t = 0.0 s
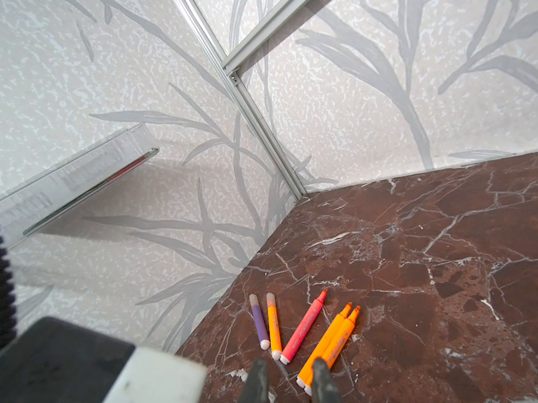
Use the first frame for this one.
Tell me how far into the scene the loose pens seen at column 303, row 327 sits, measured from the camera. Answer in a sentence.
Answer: It's roughly 396 mm from the lens.
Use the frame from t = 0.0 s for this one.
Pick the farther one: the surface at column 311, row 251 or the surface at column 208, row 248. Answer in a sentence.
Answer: The surface at column 208, row 248 is deeper.
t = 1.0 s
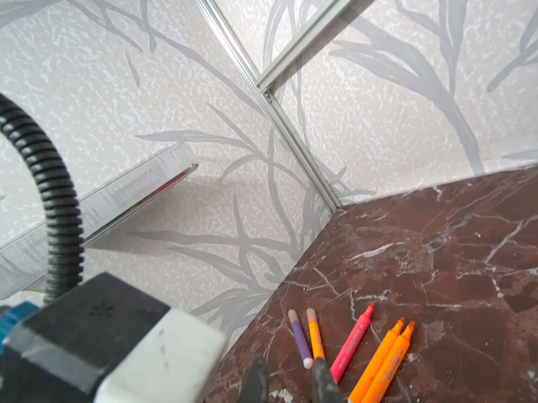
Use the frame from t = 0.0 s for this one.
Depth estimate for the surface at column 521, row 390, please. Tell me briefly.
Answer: 211 mm from the camera.
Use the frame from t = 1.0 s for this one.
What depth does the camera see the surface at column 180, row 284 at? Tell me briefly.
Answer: Roughly 609 mm.
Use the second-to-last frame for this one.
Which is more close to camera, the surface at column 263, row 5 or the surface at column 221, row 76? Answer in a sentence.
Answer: The surface at column 263, row 5 is closest.
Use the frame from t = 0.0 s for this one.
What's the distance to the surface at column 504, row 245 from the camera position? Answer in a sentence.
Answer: I'd estimate 318 mm.
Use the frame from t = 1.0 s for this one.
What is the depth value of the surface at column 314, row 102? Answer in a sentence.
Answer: I'd estimate 696 mm.
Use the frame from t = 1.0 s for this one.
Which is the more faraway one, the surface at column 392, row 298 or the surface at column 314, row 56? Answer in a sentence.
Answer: That's the surface at column 314, row 56.
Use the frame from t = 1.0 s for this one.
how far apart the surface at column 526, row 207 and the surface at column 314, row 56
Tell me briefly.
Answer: 482 mm
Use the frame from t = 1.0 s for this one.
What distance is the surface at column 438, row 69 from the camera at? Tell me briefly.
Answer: 479 mm, roughly.
